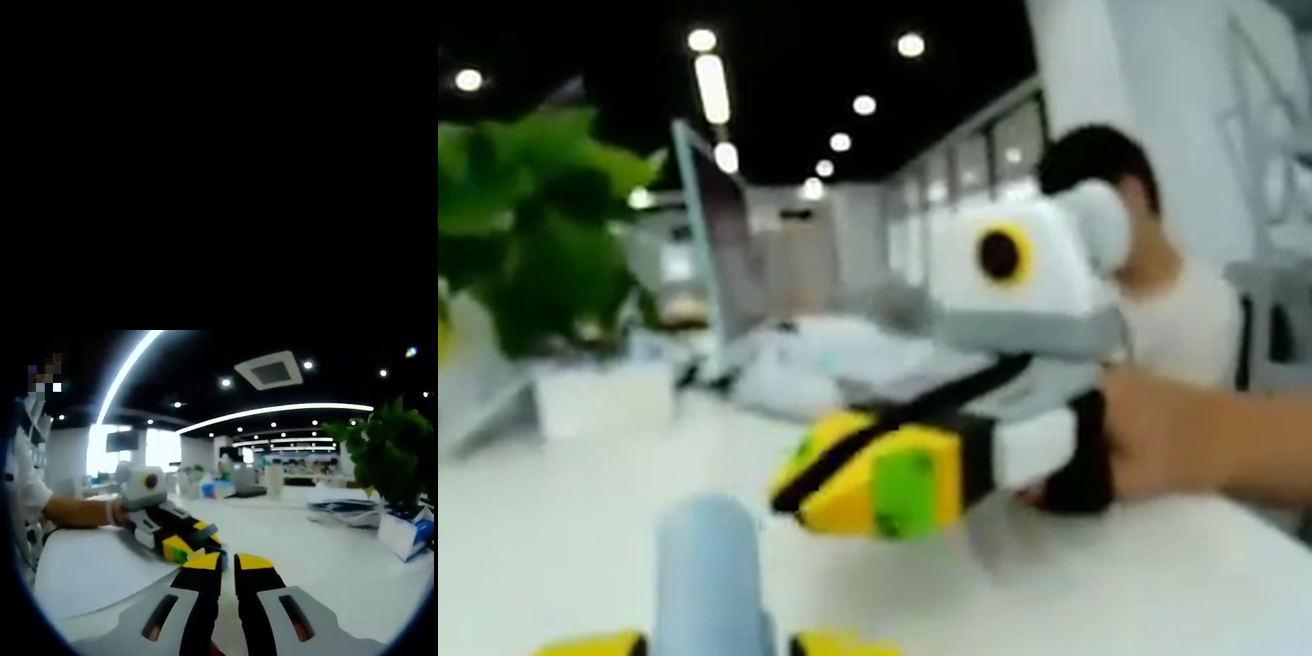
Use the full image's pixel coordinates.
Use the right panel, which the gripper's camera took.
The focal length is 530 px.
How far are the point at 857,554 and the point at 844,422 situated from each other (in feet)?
0.181

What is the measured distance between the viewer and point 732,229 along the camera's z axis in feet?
2.069

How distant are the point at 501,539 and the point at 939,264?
232 mm

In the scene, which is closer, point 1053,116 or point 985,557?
point 985,557

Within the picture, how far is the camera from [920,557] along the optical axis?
19.4 cm

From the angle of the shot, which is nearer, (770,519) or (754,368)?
(770,519)

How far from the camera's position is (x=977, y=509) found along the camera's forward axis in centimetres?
24.0

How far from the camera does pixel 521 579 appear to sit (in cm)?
14.7

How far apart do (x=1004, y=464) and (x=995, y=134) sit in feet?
17.440

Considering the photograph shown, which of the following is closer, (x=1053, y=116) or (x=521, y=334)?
(x=521, y=334)

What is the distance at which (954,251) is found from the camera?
237mm

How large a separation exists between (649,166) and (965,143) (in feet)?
18.020

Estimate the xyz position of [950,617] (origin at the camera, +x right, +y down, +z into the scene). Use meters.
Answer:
(0.029, 0.090, 0.153)

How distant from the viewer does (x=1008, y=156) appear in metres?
4.811

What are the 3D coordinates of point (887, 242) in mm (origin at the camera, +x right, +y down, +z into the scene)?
(183, -1091, 6783)

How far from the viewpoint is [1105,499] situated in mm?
233

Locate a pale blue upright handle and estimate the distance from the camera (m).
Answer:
(714,647), 0.076 m

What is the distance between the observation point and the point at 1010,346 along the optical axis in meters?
0.229
